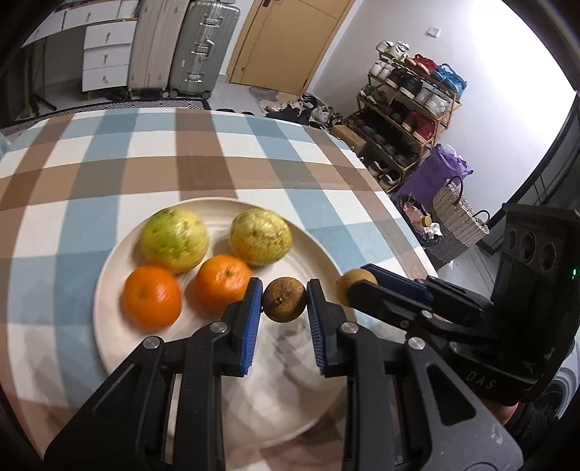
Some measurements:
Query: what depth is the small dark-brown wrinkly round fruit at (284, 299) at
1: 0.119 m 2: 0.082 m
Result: 1: 0.119 m
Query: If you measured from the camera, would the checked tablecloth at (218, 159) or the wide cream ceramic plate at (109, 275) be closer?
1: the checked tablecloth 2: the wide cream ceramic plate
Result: 2: the wide cream ceramic plate
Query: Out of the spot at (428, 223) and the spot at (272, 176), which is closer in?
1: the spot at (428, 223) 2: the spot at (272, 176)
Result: 2: the spot at (272, 176)
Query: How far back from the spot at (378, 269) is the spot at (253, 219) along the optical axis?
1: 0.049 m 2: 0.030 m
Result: 2: 0.030 m
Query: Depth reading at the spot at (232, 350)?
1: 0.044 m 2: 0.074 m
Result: 2: 0.074 m
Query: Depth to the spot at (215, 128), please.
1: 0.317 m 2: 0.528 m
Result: 1: 0.317 m
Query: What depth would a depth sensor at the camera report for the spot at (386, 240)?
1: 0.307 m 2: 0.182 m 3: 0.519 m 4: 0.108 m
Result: 1: 0.307 m
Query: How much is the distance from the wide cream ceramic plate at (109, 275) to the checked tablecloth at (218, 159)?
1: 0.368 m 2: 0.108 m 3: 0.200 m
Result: 3: 0.200 m
